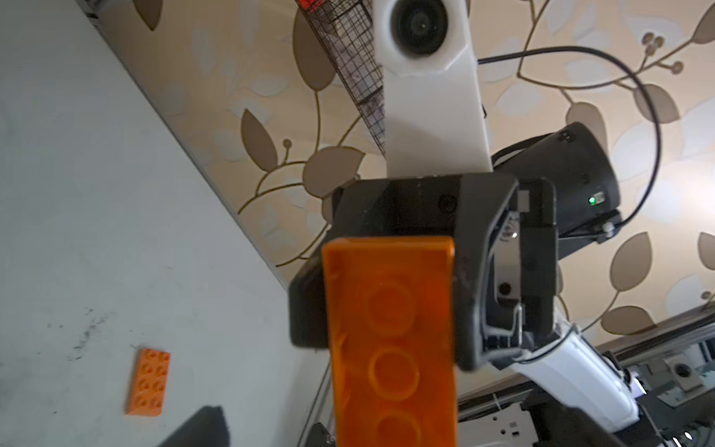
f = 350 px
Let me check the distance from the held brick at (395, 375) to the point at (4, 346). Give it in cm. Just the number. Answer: 39.5
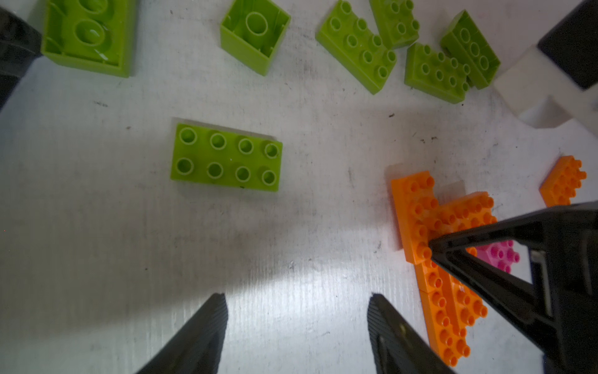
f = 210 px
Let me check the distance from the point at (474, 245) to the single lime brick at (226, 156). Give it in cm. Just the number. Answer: 18.2
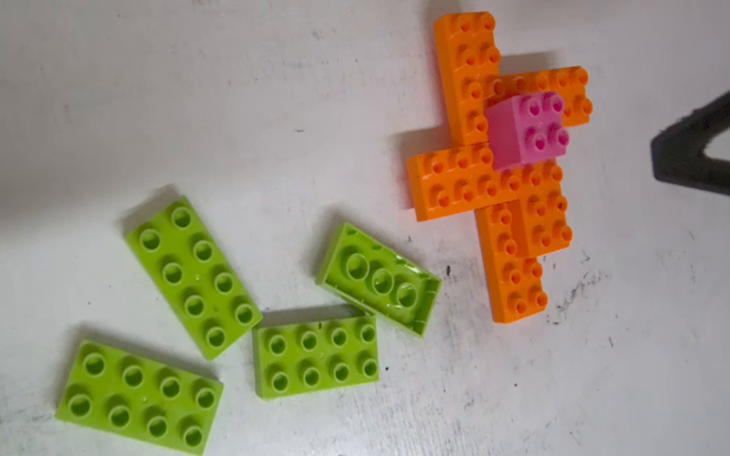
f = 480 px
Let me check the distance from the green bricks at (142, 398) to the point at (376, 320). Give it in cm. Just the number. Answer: 11.6
